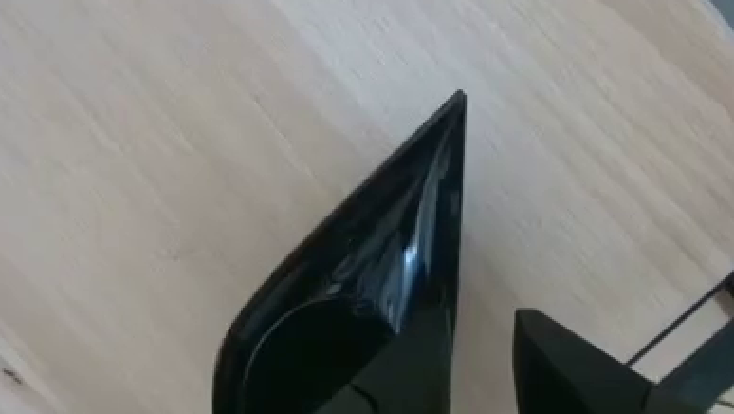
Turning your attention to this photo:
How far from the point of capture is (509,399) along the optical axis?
0.517 ft

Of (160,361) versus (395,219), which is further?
(160,361)

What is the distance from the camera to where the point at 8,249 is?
6.37 inches

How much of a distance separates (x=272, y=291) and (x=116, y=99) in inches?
2.54

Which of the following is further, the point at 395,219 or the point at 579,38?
the point at 579,38

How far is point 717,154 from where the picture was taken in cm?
15.3

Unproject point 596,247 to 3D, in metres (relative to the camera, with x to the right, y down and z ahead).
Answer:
(0.060, 0.011, 0.155)

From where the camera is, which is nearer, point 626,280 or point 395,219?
point 395,219

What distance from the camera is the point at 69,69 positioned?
162mm

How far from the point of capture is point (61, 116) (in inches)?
6.38

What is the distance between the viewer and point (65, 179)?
0.16m

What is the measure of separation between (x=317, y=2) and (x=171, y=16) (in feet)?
0.12

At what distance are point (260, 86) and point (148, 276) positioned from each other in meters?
0.06

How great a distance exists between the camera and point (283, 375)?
0.469ft

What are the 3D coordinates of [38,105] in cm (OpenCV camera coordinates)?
(-8.2, -2.5, 16.2)

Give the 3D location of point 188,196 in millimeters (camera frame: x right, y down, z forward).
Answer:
(-44, -3, 160)

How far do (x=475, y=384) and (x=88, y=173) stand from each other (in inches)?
4.41

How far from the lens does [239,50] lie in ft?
0.52

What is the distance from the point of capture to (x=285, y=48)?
0.518 feet
